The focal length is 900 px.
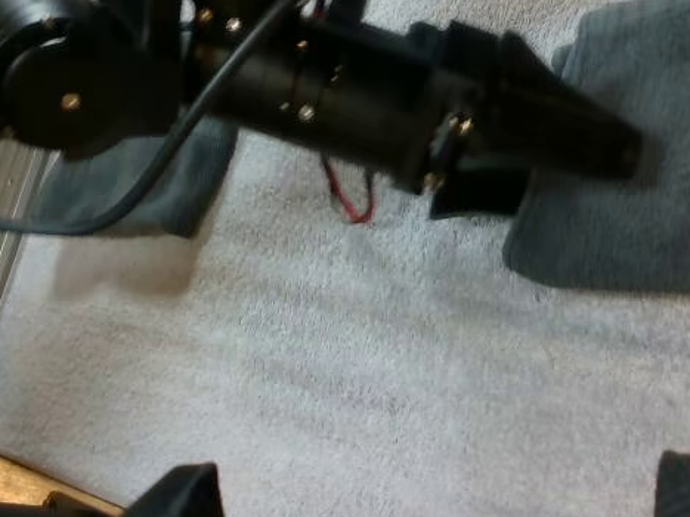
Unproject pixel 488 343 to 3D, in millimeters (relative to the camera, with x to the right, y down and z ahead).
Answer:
(63, 37, 390)

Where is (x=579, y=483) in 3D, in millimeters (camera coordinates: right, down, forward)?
(93, 89, 350)

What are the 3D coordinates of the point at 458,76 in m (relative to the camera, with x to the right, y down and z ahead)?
(0.039, -0.062, 0.309)

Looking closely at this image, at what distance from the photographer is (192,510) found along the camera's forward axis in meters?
0.096

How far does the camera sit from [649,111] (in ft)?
1.182

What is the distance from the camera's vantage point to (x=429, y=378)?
40.6cm

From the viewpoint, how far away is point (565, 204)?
377 mm

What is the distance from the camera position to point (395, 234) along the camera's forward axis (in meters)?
0.435

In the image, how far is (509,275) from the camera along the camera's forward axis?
390 millimetres

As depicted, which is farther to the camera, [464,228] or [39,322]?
[39,322]

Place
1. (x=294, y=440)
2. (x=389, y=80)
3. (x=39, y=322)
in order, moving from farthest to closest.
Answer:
1. (x=39, y=322)
2. (x=294, y=440)
3. (x=389, y=80)

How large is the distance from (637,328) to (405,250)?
0.122 m

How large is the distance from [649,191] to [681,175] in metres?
0.014

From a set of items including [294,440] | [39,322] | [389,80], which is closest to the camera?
[389,80]

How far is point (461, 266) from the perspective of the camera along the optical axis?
0.406 meters

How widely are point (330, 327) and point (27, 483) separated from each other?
270mm

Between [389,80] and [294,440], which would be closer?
[389,80]

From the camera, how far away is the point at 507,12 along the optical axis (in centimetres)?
44.1

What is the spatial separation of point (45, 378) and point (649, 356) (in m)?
0.413

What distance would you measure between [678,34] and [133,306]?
0.353m

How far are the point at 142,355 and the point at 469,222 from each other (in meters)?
0.233

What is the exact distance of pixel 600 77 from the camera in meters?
0.381

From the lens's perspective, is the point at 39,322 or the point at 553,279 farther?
the point at 39,322
